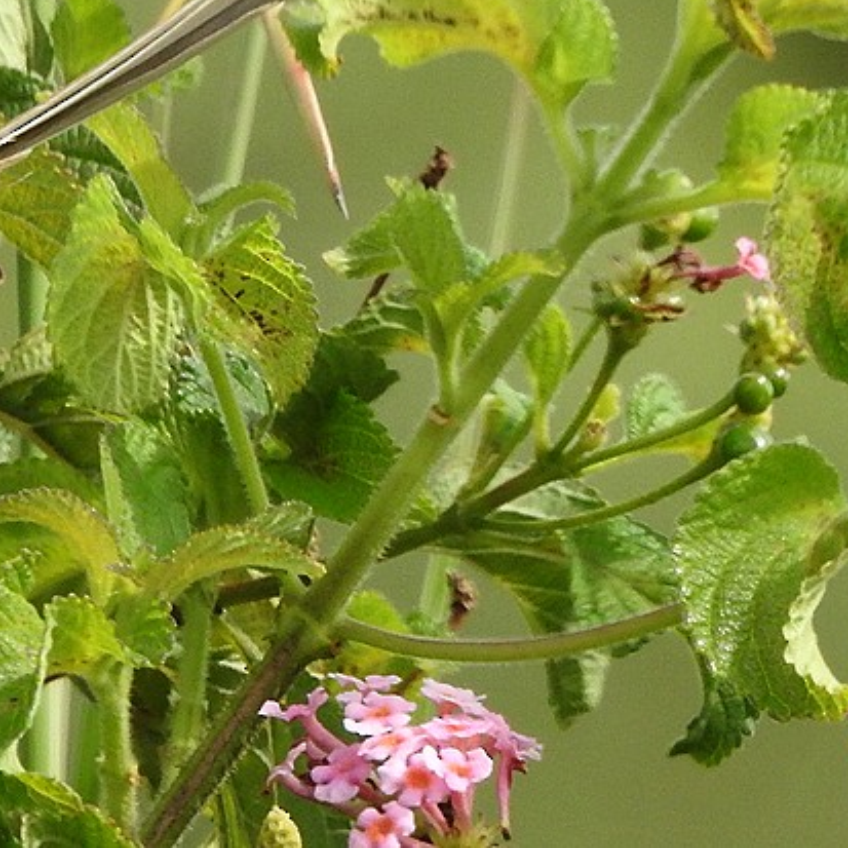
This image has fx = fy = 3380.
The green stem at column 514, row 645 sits 0.31 m from the camera.
